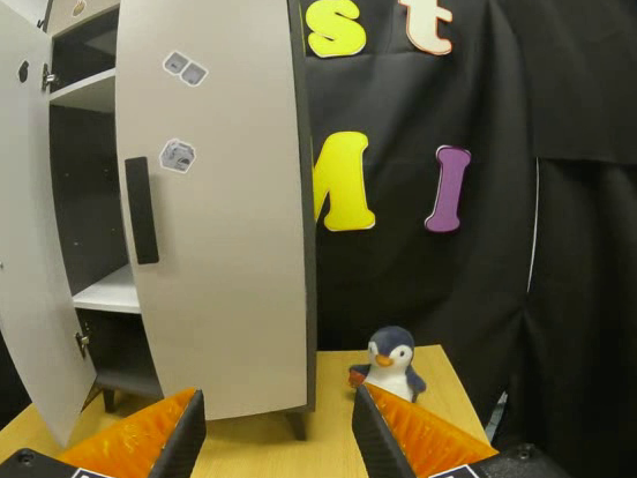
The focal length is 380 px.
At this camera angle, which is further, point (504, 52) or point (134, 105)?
point (504, 52)

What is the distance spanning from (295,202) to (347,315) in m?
0.720

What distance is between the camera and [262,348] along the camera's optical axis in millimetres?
532

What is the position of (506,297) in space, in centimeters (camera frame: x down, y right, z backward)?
(21.7, 65.8, -113.6)

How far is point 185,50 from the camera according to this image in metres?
0.407

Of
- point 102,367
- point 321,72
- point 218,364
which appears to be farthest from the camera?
point 321,72

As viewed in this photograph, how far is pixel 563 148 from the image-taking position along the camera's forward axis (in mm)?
925

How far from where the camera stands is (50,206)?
551 mm

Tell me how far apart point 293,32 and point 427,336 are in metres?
1.079

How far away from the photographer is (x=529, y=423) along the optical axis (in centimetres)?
105.4

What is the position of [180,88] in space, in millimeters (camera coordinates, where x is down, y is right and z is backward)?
(-229, -174, -419)

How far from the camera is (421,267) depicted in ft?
3.582

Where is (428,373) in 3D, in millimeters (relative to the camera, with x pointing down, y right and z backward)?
(394, 301, -875)

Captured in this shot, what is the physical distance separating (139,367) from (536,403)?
1.328 metres

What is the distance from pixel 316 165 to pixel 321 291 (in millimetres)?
417

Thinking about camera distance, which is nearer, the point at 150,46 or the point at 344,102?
the point at 150,46

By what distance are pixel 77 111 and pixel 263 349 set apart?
69.0cm

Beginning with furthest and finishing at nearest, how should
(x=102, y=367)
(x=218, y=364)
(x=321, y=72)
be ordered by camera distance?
1. (x=321, y=72)
2. (x=102, y=367)
3. (x=218, y=364)

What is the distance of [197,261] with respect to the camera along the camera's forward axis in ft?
1.581

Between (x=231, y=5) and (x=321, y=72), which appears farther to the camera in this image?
(x=321, y=72)

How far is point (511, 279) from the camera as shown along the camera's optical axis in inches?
44.18

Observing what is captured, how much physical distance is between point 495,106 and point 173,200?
1.024m

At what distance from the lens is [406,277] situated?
1.096 meters
